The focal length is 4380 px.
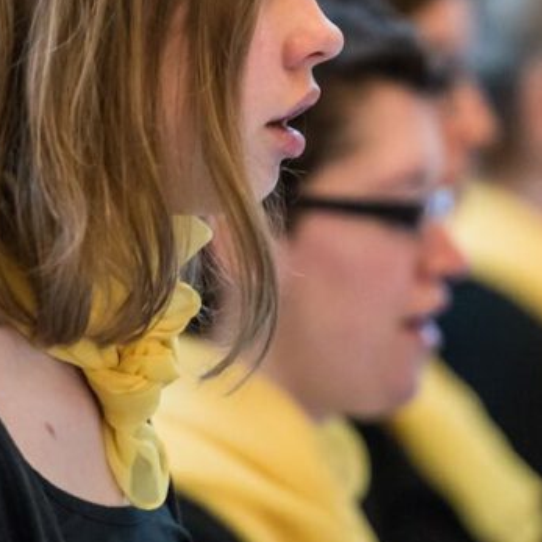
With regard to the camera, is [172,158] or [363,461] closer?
[172,158]

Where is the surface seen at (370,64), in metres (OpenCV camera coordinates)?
(0.09, -0.19, 4.13)

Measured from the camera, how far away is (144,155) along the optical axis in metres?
2.80

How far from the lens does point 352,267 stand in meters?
4.07

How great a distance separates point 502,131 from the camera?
19.8 feet

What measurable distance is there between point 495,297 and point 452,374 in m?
0.19

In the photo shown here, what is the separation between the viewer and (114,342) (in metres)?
2.88

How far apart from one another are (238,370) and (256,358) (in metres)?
0.67

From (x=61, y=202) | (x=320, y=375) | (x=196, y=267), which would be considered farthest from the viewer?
(x=320, y=375)

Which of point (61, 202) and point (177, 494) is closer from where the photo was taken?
point (61, 202)

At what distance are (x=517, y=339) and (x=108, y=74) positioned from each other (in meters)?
2.71

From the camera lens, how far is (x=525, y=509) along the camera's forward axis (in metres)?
4.73

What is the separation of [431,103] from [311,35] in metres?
1.36

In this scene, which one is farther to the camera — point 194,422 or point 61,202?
point 194,422

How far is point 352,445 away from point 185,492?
605 millimetres

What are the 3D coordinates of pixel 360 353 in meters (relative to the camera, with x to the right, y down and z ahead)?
(0.08, 0.08, 4.05)

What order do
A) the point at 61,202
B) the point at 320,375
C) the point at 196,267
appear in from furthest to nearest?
the point at 320,375 → the point at 196,267 → the point at 61,202

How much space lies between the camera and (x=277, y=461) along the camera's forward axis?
12.3 ft

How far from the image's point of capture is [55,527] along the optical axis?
272 centimetres

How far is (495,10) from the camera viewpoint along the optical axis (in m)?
6.09

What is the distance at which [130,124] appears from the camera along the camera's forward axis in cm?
280

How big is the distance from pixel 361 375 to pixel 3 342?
126 cm

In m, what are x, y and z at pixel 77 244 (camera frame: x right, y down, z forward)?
(-0.12, -0.02, 2.74)
